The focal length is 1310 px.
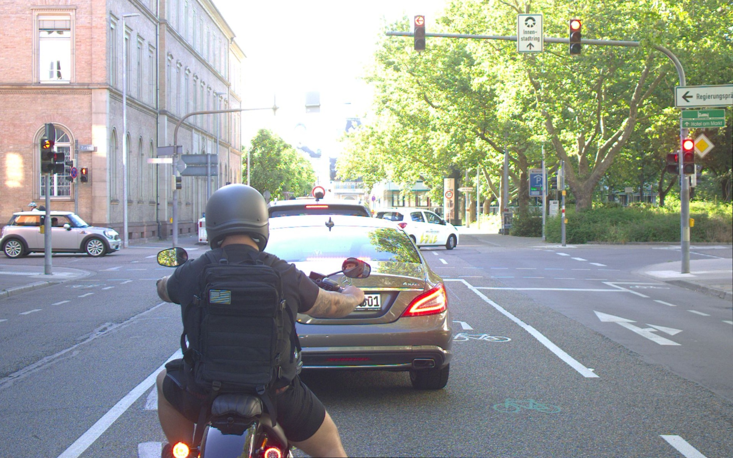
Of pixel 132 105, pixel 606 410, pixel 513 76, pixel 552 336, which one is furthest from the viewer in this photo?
pixel 513 76

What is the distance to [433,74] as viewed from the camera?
74.3 m

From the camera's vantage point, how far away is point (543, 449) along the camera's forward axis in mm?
8349

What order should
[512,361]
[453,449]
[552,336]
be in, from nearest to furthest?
[453,449], [512,361], [552,336]

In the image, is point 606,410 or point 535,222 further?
point 535,222

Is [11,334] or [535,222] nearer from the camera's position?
[11,334]

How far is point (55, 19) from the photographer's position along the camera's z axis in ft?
159

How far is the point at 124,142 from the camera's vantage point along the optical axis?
166 ft

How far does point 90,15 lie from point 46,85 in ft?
9.96

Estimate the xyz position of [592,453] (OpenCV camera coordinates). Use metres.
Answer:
(1.43, 1.43, 8.19)

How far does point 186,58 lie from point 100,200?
17337mm

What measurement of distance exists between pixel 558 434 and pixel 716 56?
43.6 metres

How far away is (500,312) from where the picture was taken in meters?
19.3

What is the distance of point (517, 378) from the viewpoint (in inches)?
461

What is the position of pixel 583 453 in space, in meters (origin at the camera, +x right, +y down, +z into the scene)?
(1.37, 1.43, 8.21)

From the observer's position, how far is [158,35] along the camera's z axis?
57501mm

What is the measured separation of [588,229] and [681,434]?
4677 centimetres

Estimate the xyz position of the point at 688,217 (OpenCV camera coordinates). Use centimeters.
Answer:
(1297, -26, 5225)

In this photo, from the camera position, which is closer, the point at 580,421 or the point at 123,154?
the point at 580,421

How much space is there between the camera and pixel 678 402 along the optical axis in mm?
10400

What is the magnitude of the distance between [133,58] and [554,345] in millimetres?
39285

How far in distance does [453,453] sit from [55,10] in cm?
4288

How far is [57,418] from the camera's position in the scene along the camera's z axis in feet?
31.3
